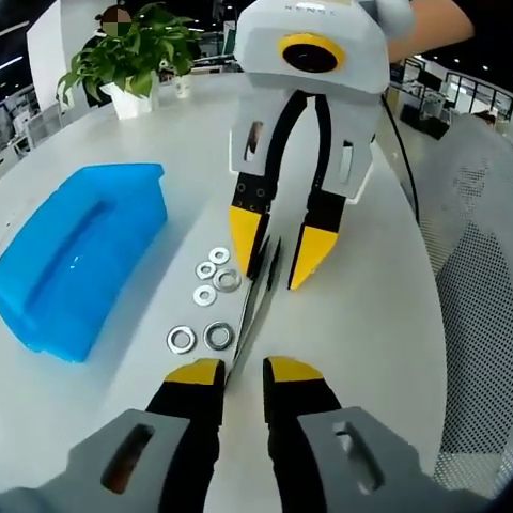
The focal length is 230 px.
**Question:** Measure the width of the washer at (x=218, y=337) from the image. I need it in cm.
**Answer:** 1.9 cm

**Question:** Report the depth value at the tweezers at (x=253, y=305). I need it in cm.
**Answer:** 14.6 cm

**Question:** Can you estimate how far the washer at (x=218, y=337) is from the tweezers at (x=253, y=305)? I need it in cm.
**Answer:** 3.2 cm

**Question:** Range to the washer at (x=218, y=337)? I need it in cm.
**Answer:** 13.3 cm

